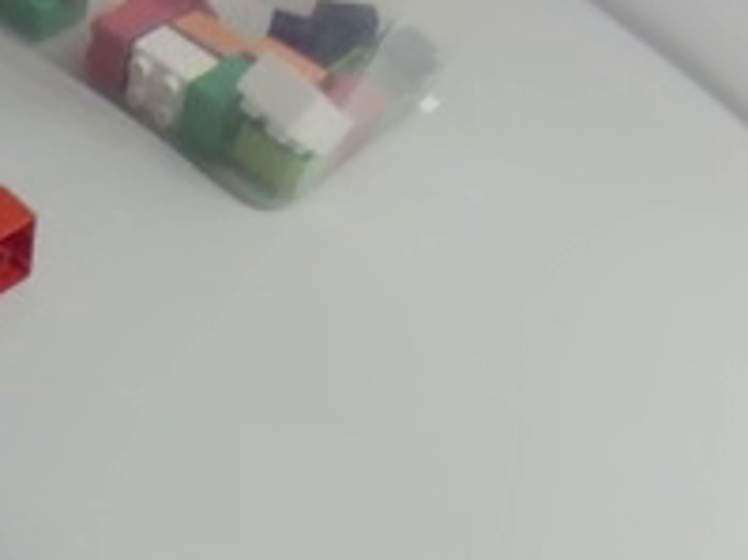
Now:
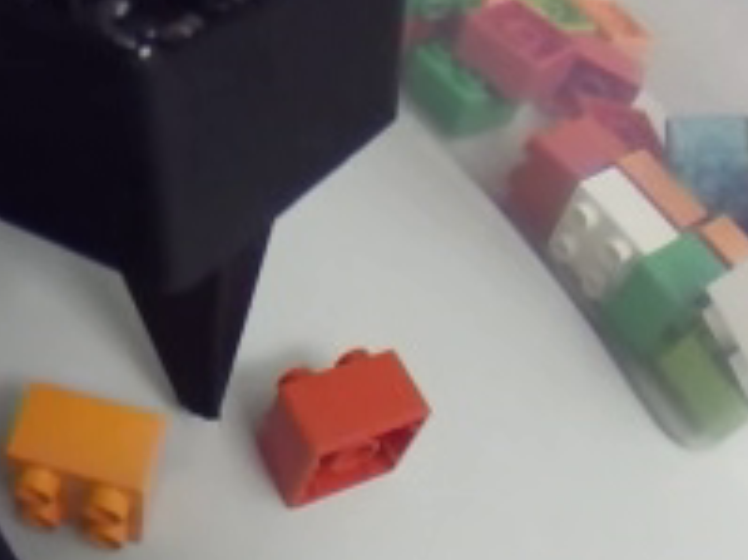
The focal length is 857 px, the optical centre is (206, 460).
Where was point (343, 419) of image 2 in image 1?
out of view
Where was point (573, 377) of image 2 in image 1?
[163, 185]
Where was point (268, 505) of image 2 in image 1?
out of view
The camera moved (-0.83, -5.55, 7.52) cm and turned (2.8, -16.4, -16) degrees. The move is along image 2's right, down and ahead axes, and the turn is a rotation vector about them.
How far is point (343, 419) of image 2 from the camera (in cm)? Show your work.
Same point in image 1: out of view, so can't triangulate
Depth: about 19.1 cm
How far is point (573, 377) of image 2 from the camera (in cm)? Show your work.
Same point in image 1: (163, 185)
Lens distortion: too large to triangulate
Depth: about 24.3 cm
